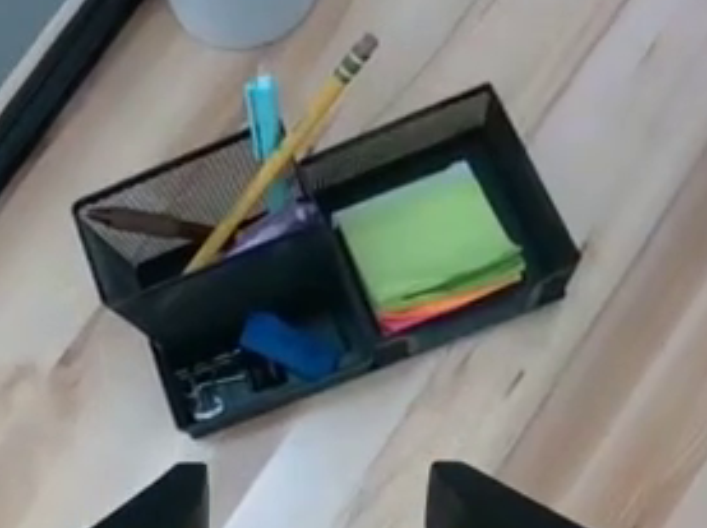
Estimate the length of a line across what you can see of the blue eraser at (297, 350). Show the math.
Real size ≈ 5.1 cm
Edges: (245, 325), (334, 369)
Size in the image = √((334 − 245)² + (369 − 325)²) = 99 px
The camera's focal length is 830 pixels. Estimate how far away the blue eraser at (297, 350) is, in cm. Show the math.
Distance from the camera = focal length × real size / size in the image = 830 × 5.1 / 99 = 42.8 cm
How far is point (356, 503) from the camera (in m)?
0.424
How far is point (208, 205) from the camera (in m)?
0.401
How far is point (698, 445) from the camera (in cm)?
40.0
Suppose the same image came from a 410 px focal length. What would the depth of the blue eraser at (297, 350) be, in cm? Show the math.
Distance from the camera = focal length × real size / size in the image = 410 × 5.1 / 99 = 21.1 cm
